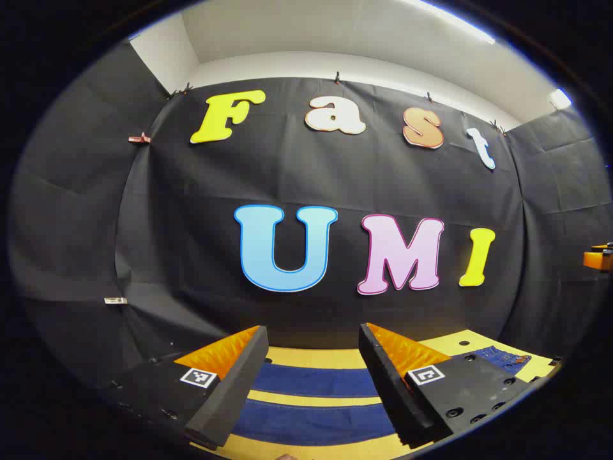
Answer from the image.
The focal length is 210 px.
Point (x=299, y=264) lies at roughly 25.6 inches from the camera.
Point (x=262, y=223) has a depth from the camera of 25.9 inches.
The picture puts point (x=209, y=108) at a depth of 28.3 inches.
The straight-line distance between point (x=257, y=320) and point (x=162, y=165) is 32.1 inches.
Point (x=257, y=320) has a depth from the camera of 24.7 inches.
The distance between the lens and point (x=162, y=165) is 27.0 inches.
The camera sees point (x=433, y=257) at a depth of 26.0 inches.
